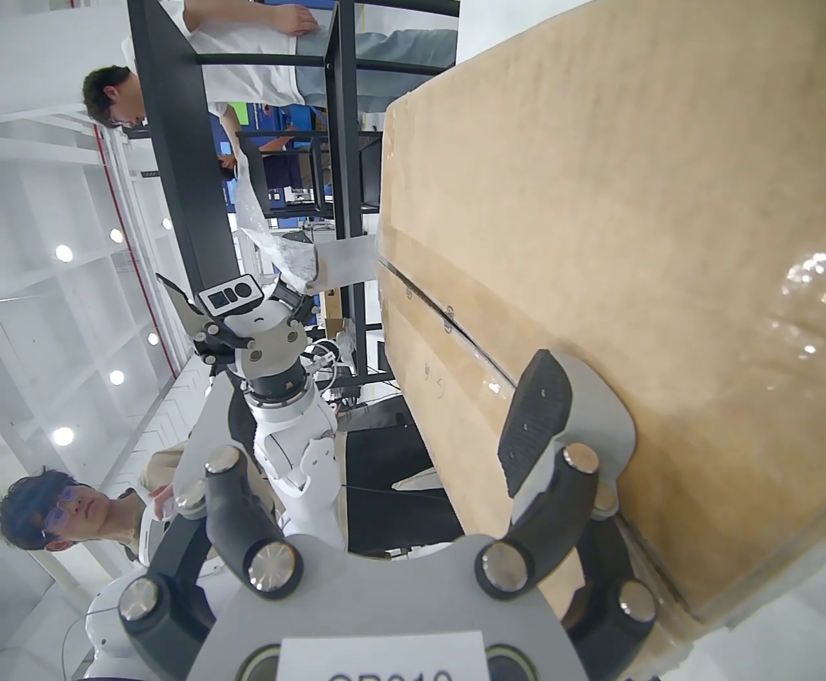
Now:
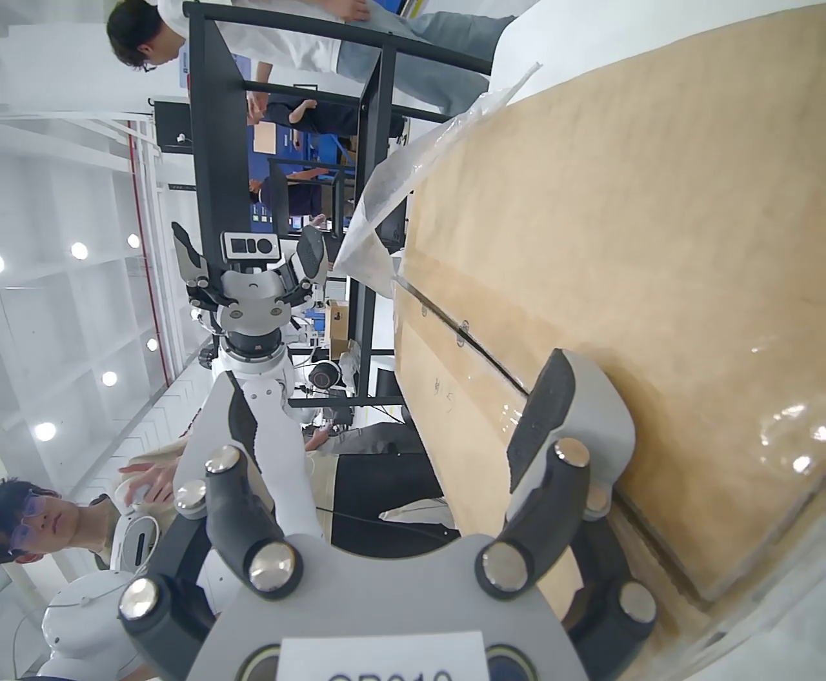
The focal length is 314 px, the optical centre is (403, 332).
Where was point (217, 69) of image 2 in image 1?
[166, 45]
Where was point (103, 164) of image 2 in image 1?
[73, 160]
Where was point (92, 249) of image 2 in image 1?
[76, 249]
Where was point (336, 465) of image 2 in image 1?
[345, 443]
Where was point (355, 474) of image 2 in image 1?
[365, 450]
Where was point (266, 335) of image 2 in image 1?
moved
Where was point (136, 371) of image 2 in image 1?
[141, 366]
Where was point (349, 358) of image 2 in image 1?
[345, 337]
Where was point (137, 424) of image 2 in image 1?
[151, 417]
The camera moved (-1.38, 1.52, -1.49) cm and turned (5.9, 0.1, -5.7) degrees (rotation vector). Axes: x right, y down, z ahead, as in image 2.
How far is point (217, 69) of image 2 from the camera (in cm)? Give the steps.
In image 1: (166, 45)
Lens distortion: too large to triangulate
Depth by eye ≈ 56.7 cm
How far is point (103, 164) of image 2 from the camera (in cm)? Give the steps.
In image 1: (73, 160)
Lens distortion: too large to triangulate
Depth by eye ≈ 380.0 cm
